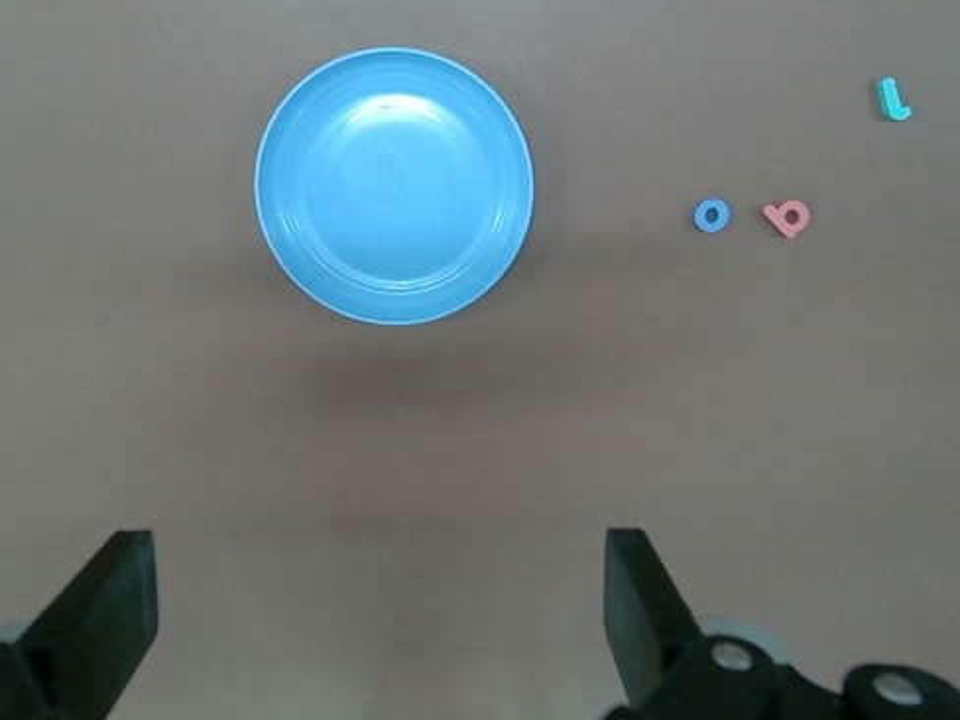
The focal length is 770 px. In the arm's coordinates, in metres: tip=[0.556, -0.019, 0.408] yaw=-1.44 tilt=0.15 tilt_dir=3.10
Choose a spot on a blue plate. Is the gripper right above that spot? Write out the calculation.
Blue plate: pixel (392, 174)
Spot straight below the gripper: (430, 212)
Offset right in the picture ≈ -0.028 m
Offset up in the picture ≈ 0.028 m
Picture right, in the arm's axes = (cos(yaw), sin(yaw)) = (cos(-1.44), sin(-1.44)) = (0.130, -0.991)
Picture up, in the arm's axes = (-sin(yaw), cos(yaw)) = (0.991, 0.130)
Move = offset right × picture right + offset up × picture up = -0.028 × (0.130, -0.991) + 0.028 × (0.991, 0.130) = (0.024, 0.031) m
Target = tip + move = (0.556, -0.019) + (0.024, 0.031) = (0.580, 0.012) m
Length of the move = √(0.024² + 0.031²) = 0.039 m
Lined up (within 0.02 m)? 0.039 ≥ 0.02, so no
